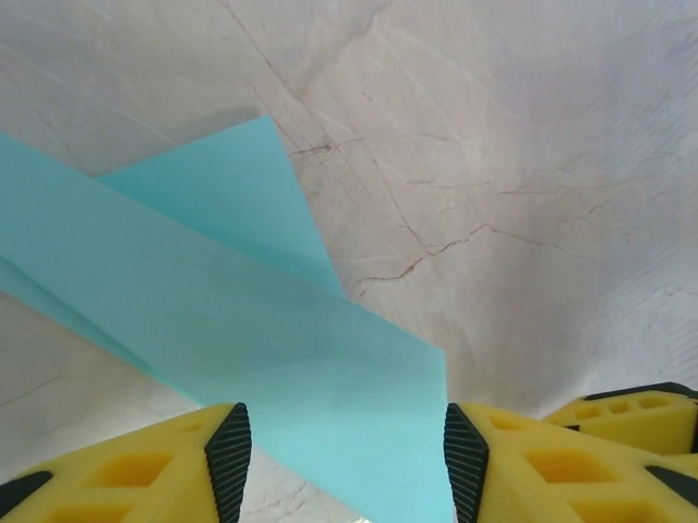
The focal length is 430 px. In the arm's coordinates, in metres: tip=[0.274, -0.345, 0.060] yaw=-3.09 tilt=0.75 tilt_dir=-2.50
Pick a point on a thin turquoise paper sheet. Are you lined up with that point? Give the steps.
Thin turquoise paper sheet: pixel (343, 391)
Where the gripper would land, going straight down: (263, 378)
Error right in the image ~ 0.028 m
Error up in the image ~ -0.010 m
Image right, in the arm's axes = (cos(yaw), sin(yaw)) = (cos(-3.09), sin(-3.09)) = (-0.999, -0.052)
Image up, in the arm's axes = (-sin(yaw), cos(yaw)) = (0.052, -0.999)
Move = error right * image right + error up * image up = 0.028 * (-0.999, -0.052) + (-0.010) * (0.052, -0.999) = (-0.028, 0.009) m
Target = tip + move = (0.274, -0.345) + (-0.028, 0.009) = (0.246, -0.336) m
Length of the move = sqrt((-0.028)**2 + 0.009**2) = 0.029 m
Lined up (within 0.02 m)? 0.029 >= 0.02, so no
